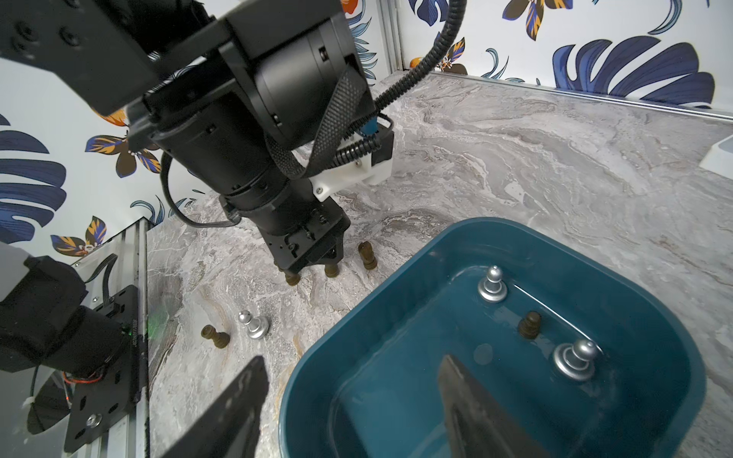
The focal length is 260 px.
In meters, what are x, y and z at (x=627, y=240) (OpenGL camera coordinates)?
(0.271, -0.015, -0.254)

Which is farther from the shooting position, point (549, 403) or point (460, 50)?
point (460, 50)

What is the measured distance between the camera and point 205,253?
16.51 inches

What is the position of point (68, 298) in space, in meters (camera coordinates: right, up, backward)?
(-0.320, -0.078, -0.285)

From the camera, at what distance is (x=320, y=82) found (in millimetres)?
124

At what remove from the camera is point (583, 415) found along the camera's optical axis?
183 mm

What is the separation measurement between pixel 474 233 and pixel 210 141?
0.745 ft

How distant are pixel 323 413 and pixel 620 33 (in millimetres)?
613

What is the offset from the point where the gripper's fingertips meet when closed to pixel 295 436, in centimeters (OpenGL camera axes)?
(-4.2, -8.9, -8.4)

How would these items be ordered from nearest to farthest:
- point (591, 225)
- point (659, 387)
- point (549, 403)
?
point (659, 387), point (549, 403), point (591, 225)

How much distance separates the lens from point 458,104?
0.505m

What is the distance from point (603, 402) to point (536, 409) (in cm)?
4.4

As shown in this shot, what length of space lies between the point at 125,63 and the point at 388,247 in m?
0.278

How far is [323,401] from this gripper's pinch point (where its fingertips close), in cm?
15.5

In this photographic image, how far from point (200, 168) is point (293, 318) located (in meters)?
0.204

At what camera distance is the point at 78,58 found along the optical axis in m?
0.100

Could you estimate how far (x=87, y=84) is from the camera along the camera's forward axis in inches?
4.14

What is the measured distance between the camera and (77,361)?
295mm

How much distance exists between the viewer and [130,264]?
18.58 inches

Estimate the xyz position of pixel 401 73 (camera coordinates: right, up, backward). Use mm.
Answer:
(131, 402, -732)

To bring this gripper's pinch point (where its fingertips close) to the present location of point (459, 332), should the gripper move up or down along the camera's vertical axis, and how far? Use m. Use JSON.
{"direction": "down", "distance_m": 0.043}

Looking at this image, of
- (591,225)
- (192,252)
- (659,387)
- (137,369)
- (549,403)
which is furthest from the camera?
(192,252)

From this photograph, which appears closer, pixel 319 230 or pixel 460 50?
pixel 319 230

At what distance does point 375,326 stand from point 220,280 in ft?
0.832

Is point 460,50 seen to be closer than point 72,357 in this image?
No

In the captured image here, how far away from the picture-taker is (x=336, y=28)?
11.3 centimetres

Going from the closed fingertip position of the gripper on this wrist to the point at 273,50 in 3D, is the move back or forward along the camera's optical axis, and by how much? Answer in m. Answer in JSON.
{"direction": "forward", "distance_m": 0.024}
